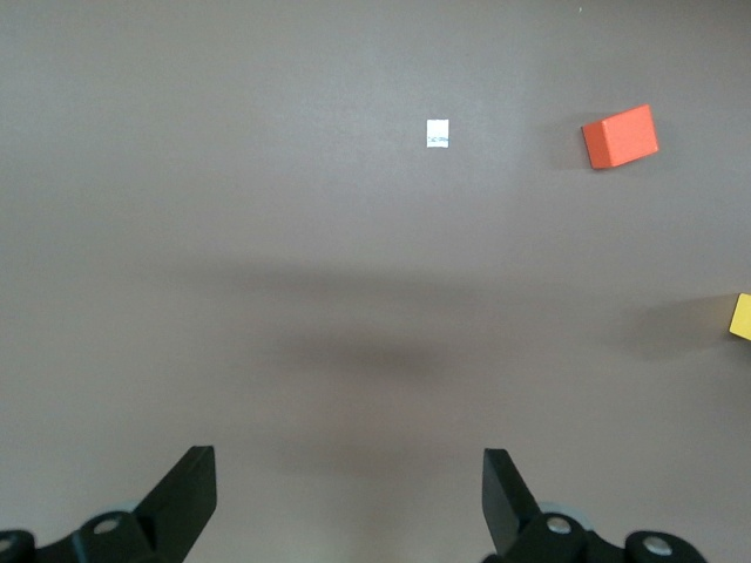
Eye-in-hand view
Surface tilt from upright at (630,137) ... 89 deg
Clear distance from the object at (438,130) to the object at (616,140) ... 0.14 m
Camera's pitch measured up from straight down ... 12 deg
